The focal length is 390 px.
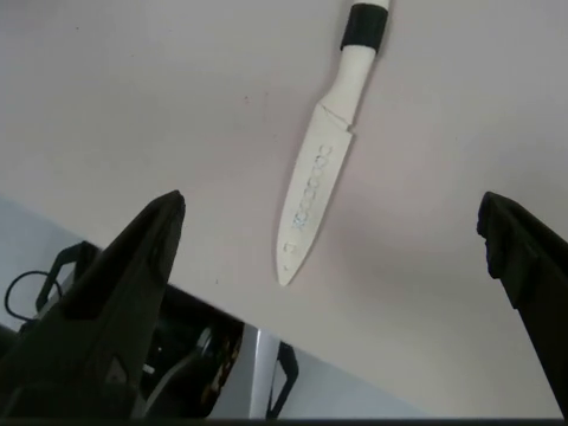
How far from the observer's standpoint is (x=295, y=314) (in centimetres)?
23.8

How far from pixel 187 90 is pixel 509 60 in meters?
0.188

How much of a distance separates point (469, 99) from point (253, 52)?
12.9 cm

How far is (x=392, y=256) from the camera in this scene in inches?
8.91

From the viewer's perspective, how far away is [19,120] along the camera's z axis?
247 mm

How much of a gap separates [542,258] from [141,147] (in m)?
0.222

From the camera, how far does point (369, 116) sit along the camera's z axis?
8.90 inches

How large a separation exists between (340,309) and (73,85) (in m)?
0.212

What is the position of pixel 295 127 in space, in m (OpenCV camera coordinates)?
(0.006, -0.052, 0.235)

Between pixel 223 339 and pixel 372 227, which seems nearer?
pixel 372 227

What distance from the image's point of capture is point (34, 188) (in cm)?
25.1

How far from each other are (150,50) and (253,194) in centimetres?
10.7

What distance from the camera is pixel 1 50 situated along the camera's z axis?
241mm

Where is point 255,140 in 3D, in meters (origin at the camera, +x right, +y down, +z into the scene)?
(-0.018, -0.044, 0.237)

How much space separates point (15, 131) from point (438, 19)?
0.861ft

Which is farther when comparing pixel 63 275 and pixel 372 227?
pixel 63 275

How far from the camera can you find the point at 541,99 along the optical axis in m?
0.211

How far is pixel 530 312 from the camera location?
94 mm

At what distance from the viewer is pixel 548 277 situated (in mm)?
85

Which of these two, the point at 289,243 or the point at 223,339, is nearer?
the point at 289,243

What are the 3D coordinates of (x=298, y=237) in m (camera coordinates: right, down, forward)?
(0.008, 0.014, 0.231)
